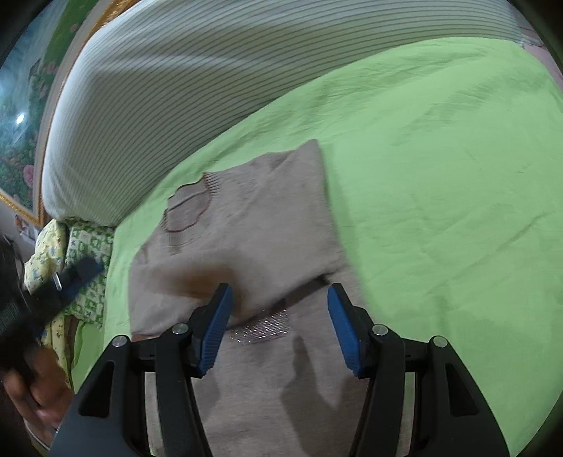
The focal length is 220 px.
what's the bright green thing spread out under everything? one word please sheet
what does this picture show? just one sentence it shows a taupe garment being handled with black grippers on a green-covered surface that looks like a bed.
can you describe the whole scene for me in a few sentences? a greyish-brown long-sleeved top is laid out on a bright green sheet, with one sleeve folded across it. black gripper fingers reach in from the bottom, and another dark gripper with a person's hand near it shows at the left edge. a striped whitish cushion runs along the top, with some patterned fabric and a gold-framed picture or mirror off to the left.
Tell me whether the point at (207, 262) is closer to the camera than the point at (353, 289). no
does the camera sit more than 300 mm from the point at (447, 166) no
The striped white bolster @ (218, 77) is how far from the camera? about 245 mm
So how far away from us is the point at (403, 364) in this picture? about 55 mm
